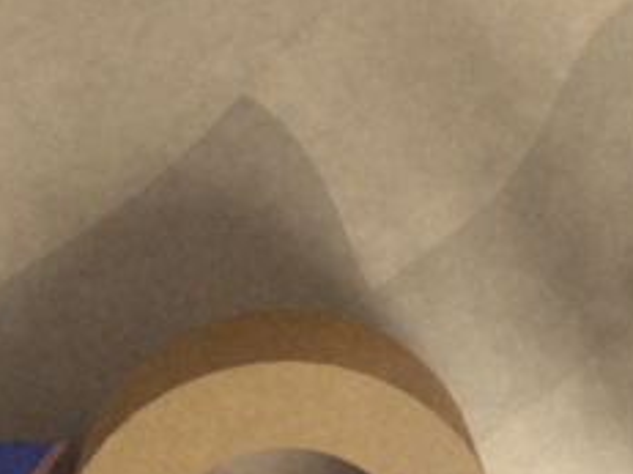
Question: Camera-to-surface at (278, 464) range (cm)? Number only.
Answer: 17.5

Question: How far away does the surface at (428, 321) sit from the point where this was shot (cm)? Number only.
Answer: 17.0

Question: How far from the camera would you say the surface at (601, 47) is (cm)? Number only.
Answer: 16.2

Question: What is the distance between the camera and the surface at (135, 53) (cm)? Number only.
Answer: 16.0

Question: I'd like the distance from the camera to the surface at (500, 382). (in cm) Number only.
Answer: 17.3

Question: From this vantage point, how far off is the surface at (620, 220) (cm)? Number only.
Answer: 16.8

